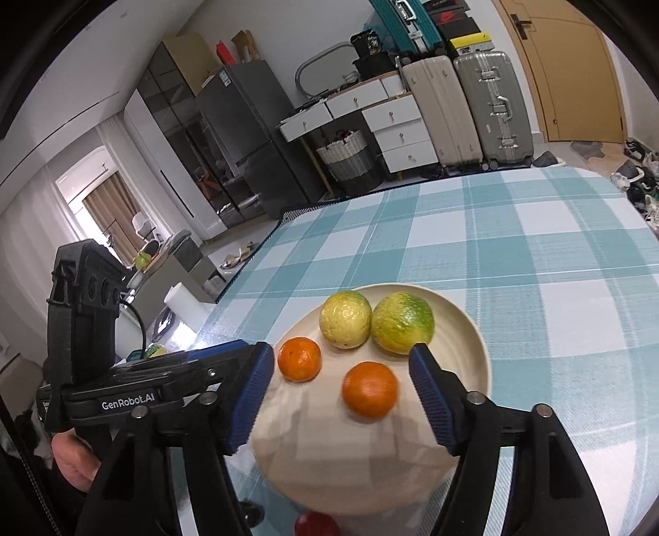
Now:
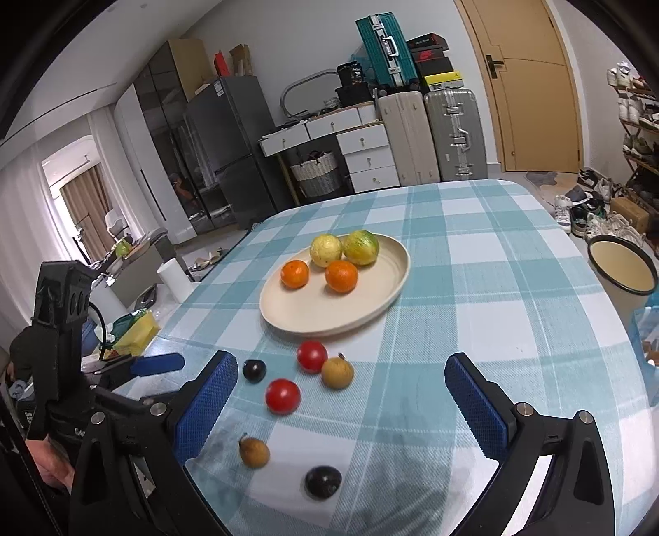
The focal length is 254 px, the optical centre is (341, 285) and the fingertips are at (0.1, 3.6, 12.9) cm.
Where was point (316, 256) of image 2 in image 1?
[329, 337]
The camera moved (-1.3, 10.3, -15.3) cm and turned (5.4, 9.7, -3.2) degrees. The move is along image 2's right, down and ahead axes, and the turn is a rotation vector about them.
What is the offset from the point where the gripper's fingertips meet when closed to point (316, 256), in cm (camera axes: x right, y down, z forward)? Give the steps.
Same point in image 1: (329, 337)
Lens distortion: small
With the camera's turn undone = (329, 337) rotated by (-5.4, -9.7, 3.2) degrees = (281, 362)
Parallax in y = 362 - 256 = 106 px
Pixels from centre = 362 - 285 = 77 px
Depth = (focal length * move down - pixels from centre * move ahead) / parallax = (254 * 10.3 - 77 * (-15.3)) / 106 = (2616.2 - (-1178.1)) / 106 = 3794.3 / 106 = 35.8 cm
Right of the camera = (x - centre x) * depth / focal length = (316 - 341) * 35.8 / 254 = -3.5 cm
Down from the camera = (y - centre y) * depth / focal length = (256 - 285) * 35.8 / 254 = -4.1 cm
From the fingertips = (right, down, depth) - fingertips = (-3.5, -4.1, 35.8) - (0.1, 3.6, 12.9) = (-3.6, -7.7, 22.9) cm
Between the fingers? no
